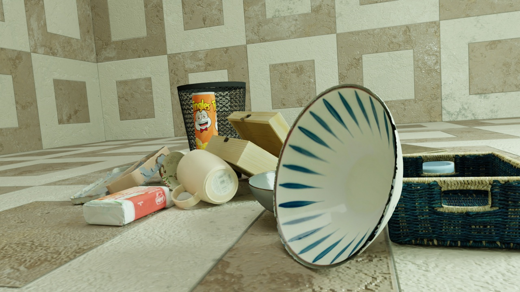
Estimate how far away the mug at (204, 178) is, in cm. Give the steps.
Endpoints: (172, 190), (237, 190)
Actual span ≈ 10.9 cm
Apparent span = 237 − 172 = 65 px
Focal length ≈ 370 px
Distance from the camera = focal length × actual span ÷ apparent span = 370 × 10.9 ÷ 65 = 62.0 cm
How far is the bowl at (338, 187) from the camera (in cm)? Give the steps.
Endpoints: (336, 85), (336, 266)
Actual span ≈ 18.1 cm
Apparent span = 266 − 85 = 181 px
Distance from the camera = focal length × actual span ÷ apparent span = 370 × 18.1 ÷ 181 = 37.0 cm
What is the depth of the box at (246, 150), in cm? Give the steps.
Endpoints: (206, 145), (282, 145)
Actual span ≈ 14.8 cm
Apparent span = 282 − 206 = 76 px
Distance from the camera = focal length × actual span ÷ apparent span = 370 × 14.8 ÷ 76 = 72.1 cm
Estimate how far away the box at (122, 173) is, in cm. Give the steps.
Endpoints: (70, 197), (167, 154)
Actual span ≈ 22.4 cm
Apparent span = √((167 − 70)² + (197 − 154)²) = 106 px
Distance from the camera = focal length × actual span ÷ apparent span = 370 × 22.4 ÷ 106 = 78.2 cm
